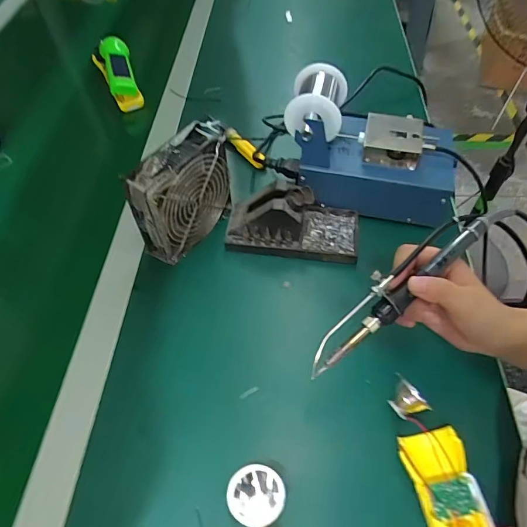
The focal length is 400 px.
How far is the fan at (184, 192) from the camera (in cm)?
47.8
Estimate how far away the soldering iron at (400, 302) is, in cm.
31.8
